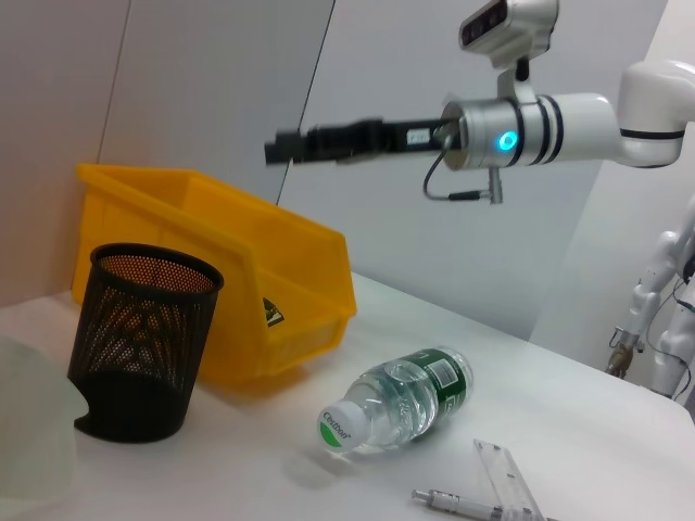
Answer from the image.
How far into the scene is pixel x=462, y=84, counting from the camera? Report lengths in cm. ~86.0 centimetres
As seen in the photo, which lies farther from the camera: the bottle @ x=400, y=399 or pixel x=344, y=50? pixel x=344, y=50
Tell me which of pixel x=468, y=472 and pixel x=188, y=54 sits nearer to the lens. pixel x=468, y=472
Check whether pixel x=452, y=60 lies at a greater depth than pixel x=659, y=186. no
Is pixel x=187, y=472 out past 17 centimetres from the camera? yes
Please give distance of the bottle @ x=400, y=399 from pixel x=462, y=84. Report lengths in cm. ~52.1 centimetres
